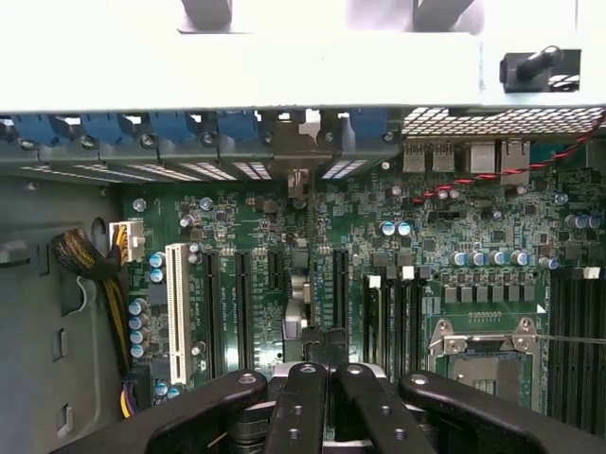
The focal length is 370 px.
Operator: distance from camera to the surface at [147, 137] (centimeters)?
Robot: 12.4 centimeters.
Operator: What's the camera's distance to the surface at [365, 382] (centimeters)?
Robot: 10.3 centimeters.
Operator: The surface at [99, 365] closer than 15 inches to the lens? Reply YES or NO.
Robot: YES.
